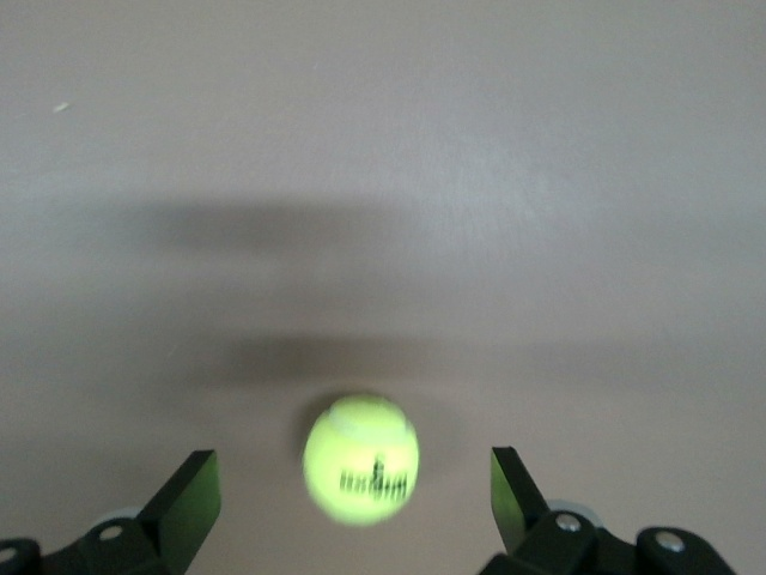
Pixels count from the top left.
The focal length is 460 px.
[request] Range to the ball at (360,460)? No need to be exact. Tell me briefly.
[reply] The ball at (360,460) lies at roughly 25 centimeters from the camera.
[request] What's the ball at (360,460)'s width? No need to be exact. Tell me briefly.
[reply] To grasp the ball at (360,460), the gripper must open about 7 centimeters.
